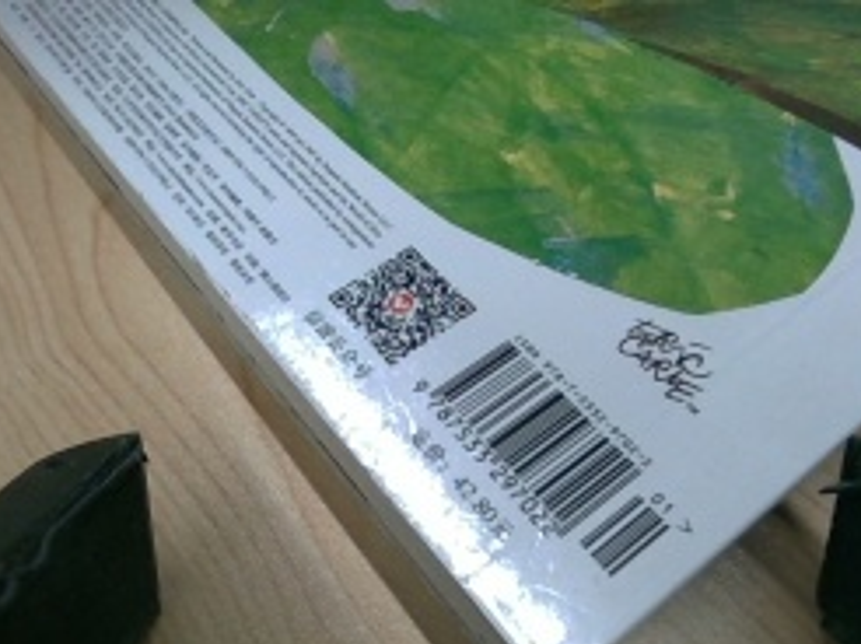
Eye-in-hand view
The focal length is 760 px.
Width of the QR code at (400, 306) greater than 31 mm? nope
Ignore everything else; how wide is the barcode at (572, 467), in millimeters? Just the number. 12
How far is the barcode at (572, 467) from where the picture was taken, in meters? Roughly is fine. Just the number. 0.09
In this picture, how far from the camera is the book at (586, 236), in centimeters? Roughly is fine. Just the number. 11
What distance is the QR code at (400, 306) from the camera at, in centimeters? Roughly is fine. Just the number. 10
